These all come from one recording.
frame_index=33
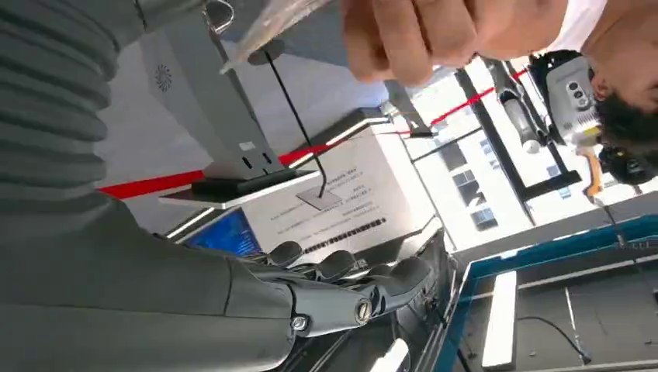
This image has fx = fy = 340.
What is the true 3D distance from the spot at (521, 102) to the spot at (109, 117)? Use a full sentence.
The 3D distance between the spot at (521, 102) and the spot at (109, 117) comes to 2.53 m.
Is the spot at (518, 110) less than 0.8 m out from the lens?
no
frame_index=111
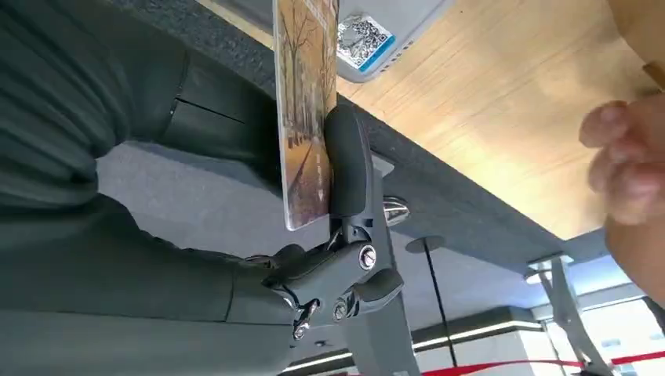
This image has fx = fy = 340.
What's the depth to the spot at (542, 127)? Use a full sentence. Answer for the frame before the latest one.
The depth of the spot at (542, 127) is 1.68 m.
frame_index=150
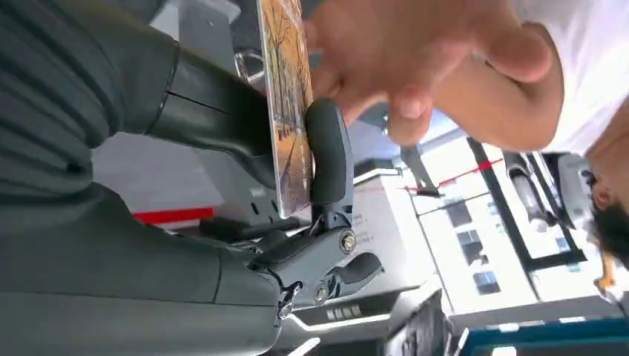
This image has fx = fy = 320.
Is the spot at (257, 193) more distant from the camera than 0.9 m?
yes
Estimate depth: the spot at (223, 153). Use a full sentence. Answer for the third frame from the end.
Along the camera's viewing axis, the spot at (223, 153) is 1.14 m out.
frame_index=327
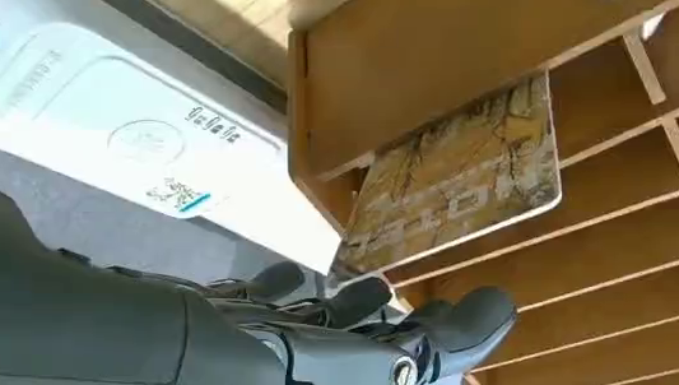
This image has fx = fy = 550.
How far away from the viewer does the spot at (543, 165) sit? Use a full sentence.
The distance from the camera to the spot at (543, 165) is 0.10 m.
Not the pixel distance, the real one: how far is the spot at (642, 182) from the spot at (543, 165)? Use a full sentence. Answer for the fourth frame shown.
The actual distance between the spot at (642, 182) and the spot at (543, 165) is close to 0.07 m.
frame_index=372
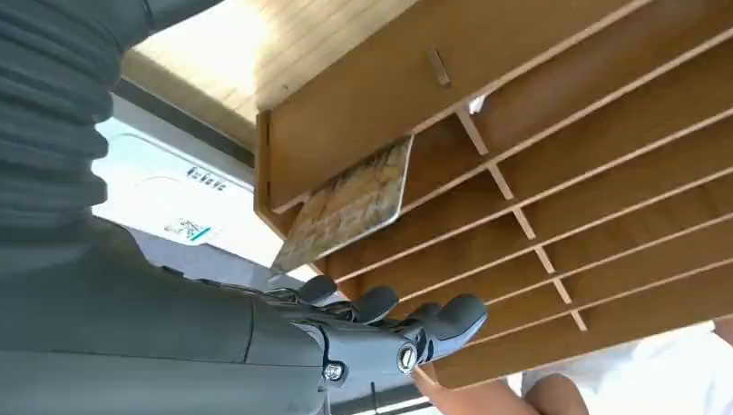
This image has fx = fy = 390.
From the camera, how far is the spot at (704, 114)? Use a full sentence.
The distance between the lens and the spot at (704, 114) is 0.14 m.
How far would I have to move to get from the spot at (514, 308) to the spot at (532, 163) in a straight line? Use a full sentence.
The real-world distance between the spot at (514, 308) and the spot at (532, 163) is approximately 0.09 m.
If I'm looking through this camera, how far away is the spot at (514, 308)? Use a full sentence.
The distance between the lens and the spot at (514, 308) is 0.22 m.
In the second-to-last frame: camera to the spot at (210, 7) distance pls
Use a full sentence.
The camera's distance to the spot at (210, 7) comes out to 0.20 m.
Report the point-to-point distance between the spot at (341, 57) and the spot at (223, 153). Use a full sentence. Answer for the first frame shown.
The estimated distance from the spot at (223, 153) to the spot at (341, 57) is 2.42 m.
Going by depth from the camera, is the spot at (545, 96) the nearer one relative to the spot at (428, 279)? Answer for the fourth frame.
yes
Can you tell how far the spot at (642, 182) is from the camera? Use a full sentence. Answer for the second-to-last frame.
Seen from the camera, the spot at (642, 182) lies at a depth of 0.16 m.
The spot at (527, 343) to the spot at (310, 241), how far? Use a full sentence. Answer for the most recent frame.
The estimated distance from the spot at (310, 241) to the spot at (527, 343) is 0.17 m.
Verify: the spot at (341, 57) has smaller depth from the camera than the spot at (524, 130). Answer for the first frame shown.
no
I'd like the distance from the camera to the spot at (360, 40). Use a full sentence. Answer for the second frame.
Measured from the camera, the spot at (360, 40) is 0.14 m away.
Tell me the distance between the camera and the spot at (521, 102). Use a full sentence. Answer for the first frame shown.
Along the camera's viewing axis, the spot at (521, 102) is 1.70 m out.
